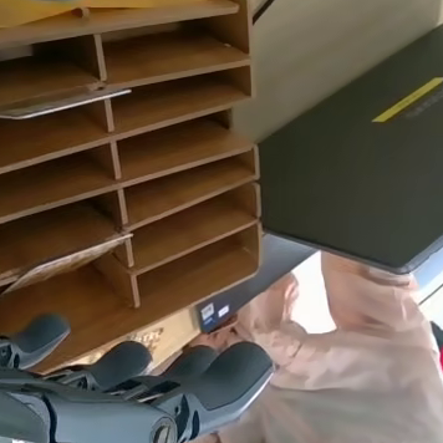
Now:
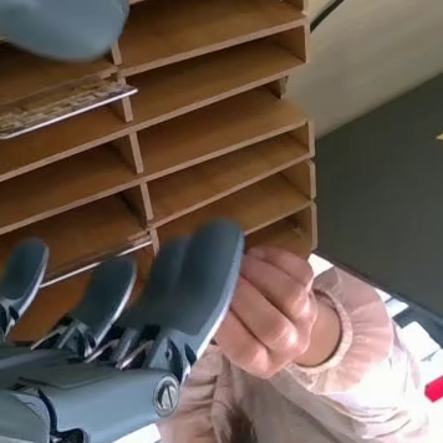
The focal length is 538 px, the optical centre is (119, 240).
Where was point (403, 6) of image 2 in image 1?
[327, 7]
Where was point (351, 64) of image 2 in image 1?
[287, 63]
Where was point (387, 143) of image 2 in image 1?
[329, 132]
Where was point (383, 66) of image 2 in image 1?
[317, 64]
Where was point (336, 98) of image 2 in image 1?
[278, 97]
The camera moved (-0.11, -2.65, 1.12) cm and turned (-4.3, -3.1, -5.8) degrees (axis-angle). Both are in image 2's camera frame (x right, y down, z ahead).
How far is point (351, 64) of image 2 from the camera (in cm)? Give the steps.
Same point in image 1: (287, 63)
Lens distortion: small
Without the rotation = (287, 63) rotated by (4.3, 3.1, 5.8) degrees = (345, 34)
Parallax in y = 34 - 64 = -30 px
Pixels from centre = 34 - 240 = -206 px
Depth = (focal length * move down - pixels from centre * move ahead) / parallax = (538 * (-2.65) - (-206) * 1.12) / (-30) = (-1425.7 - (-230.72)) / (-30) = -1194.98 / (-30) = 39.8 cm
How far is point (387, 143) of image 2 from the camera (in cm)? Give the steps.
Same point in image 1: (329, 132)
Lens distortion: small
Without the rotation = (329, 132) rotated by (4.3, 3.1, 5.8) degrees = (380, 111)
Parallax in y = 111 - 143 = -32 px
Pixels from centre = 111 - 240 = -129 px
Depth = (focal length * move down - pixels from centre * move ahead) / parallax = (538 * (-2.65) - (-129) * 1.12) / (-32) = (-1425.7 - (-144.48)) / (-32) = -1281.22 / (-32) = 40.0 cm
